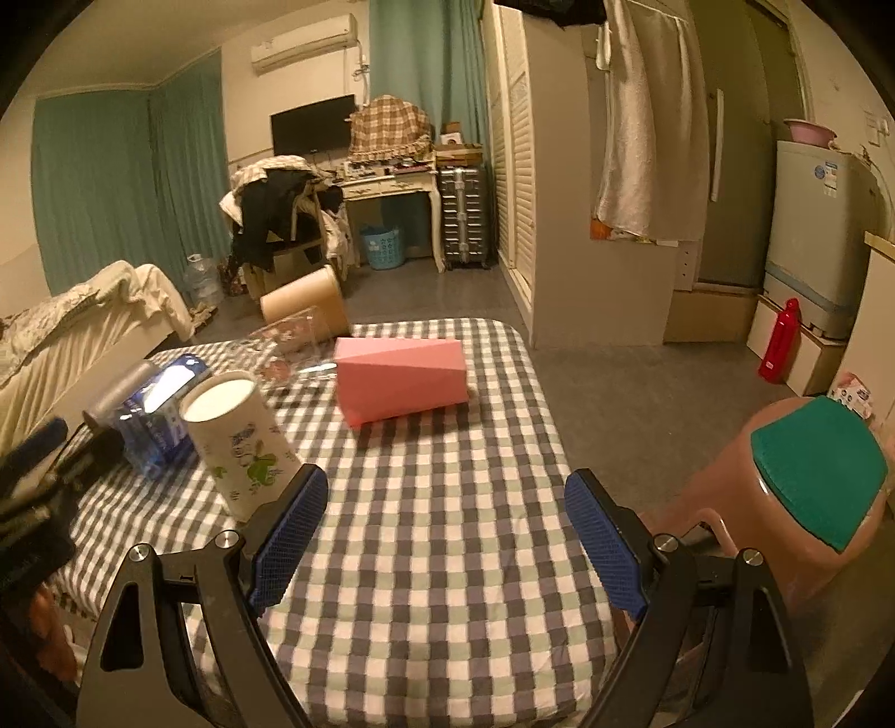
Looking at a transparency of this image from the side where it reads correctly, is the paper cup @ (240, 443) to the right or left? -> Left.
Swinging the camera left or right: which one points it more at the paper cup? -> Left.
